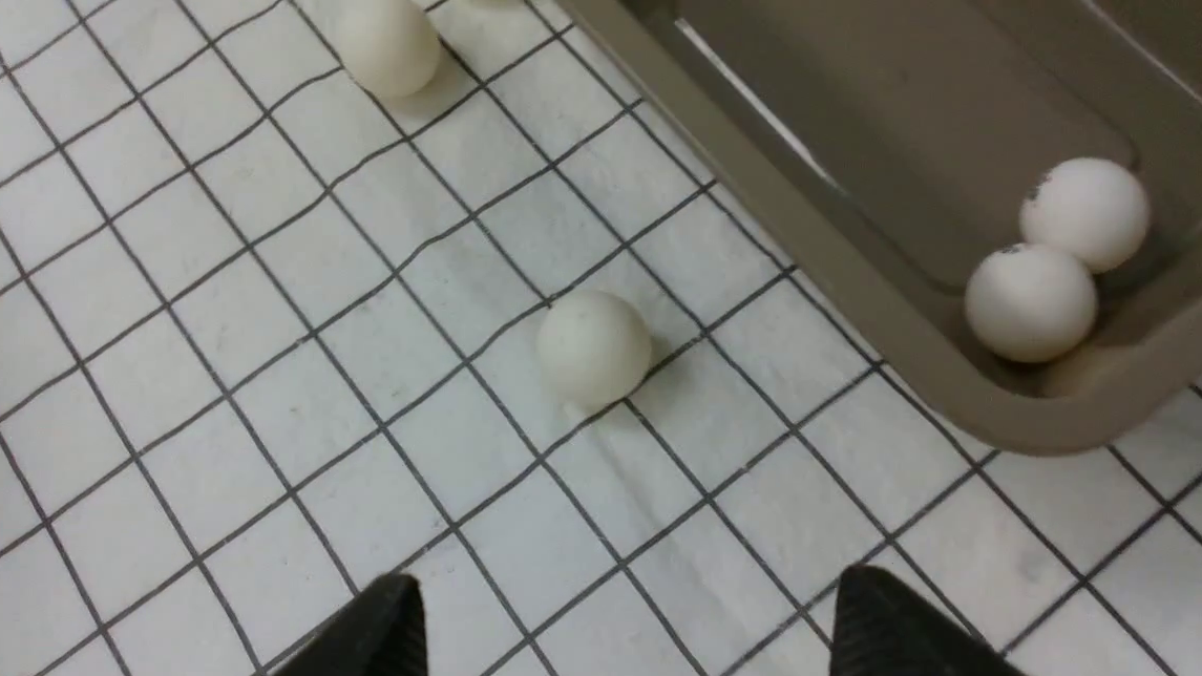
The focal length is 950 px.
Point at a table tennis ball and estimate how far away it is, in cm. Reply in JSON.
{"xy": [1084, 216], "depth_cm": 31.8}
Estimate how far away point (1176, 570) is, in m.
0.315
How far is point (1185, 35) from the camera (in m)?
0.365
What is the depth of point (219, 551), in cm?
34.1
